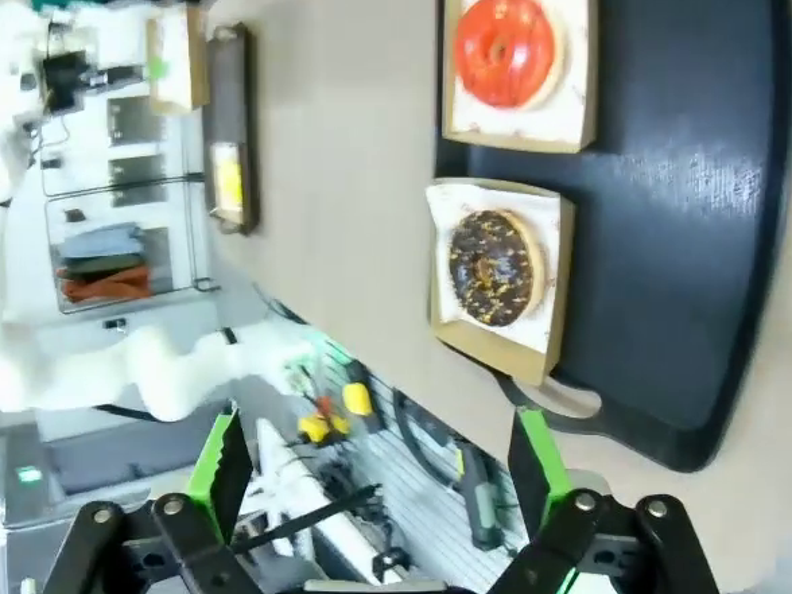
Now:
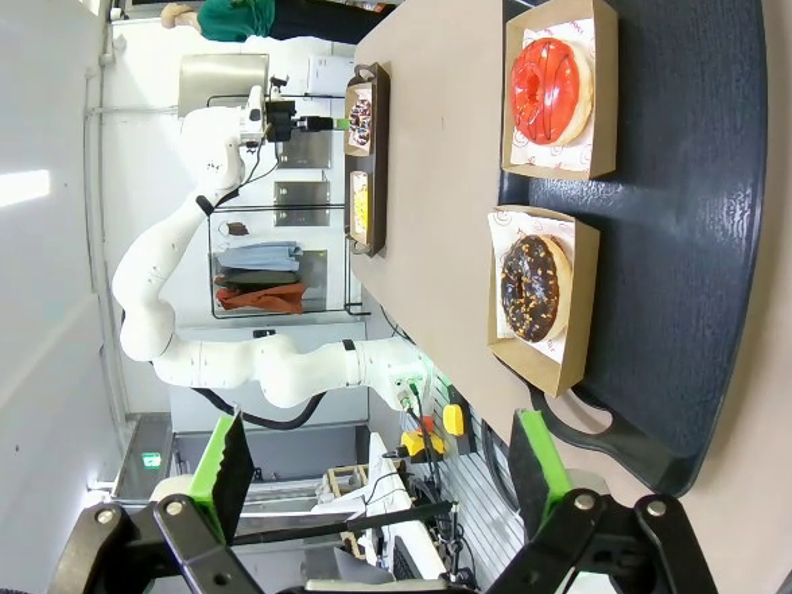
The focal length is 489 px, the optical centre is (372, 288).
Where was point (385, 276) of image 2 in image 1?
[266, 257]
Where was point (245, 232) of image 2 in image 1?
[83, 218]
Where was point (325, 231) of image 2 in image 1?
[164, 206]
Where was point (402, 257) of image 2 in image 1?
[286, 234]
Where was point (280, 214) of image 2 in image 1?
[117, 194]
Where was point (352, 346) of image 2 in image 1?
[234, 337]
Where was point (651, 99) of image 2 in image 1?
[638, 65]
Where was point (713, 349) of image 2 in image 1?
[720, 326]
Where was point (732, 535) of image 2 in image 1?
[747, 495]
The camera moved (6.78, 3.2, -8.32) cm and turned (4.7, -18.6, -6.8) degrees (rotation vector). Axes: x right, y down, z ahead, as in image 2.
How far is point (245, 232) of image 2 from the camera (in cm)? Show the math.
Match in image 1: (83, 218)
Lens distortion: too large to triangulate
Depth by eye ~ 428.0 cm
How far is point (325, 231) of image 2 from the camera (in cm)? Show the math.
Match in image 1: (164, 206)
Lens distortion: too large to triangulate
Depth by eye ~ 445.3 cm
